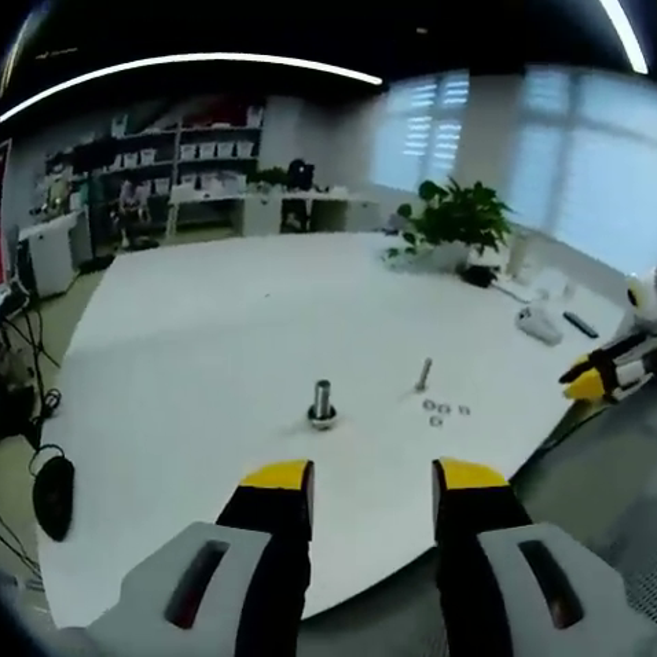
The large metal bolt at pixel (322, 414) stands 66 mm high.
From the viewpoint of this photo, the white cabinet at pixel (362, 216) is 3552 mm away.
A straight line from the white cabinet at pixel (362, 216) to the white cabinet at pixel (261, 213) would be 1366 mm long.
